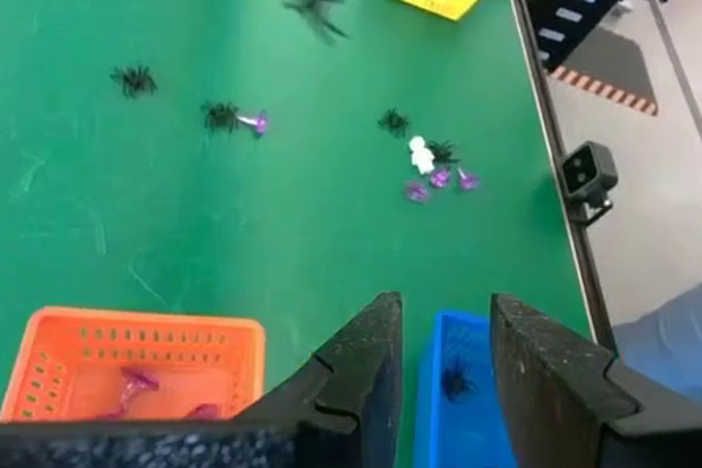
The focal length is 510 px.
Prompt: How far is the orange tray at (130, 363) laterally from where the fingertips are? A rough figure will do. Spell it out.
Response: Left: one hundred sixty-seven millimetres.

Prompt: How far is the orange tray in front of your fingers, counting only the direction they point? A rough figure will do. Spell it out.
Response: One hundred fifty millimetres.

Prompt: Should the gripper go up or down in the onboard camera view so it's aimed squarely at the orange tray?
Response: Down.

